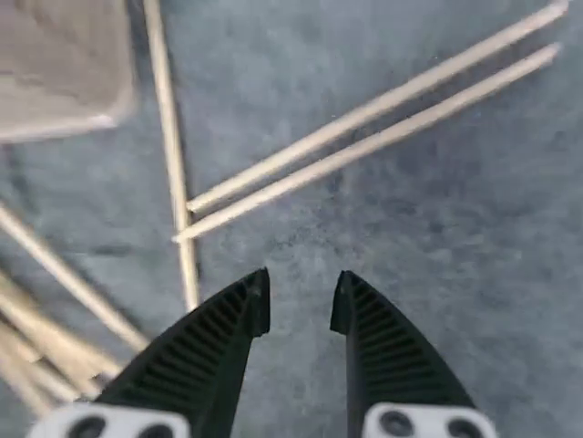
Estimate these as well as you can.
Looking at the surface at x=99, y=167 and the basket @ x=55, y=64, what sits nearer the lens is the basket @ x=55, y=64.
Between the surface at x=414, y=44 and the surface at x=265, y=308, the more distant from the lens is the surface at x=414, y=44.
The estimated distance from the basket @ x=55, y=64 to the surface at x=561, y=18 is 0.213 m.
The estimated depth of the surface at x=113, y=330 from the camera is 0.198 m.
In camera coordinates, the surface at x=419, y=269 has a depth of 0.188 m.
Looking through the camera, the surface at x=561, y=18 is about 0.188 m away.
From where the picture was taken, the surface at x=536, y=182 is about 0.185 m away.
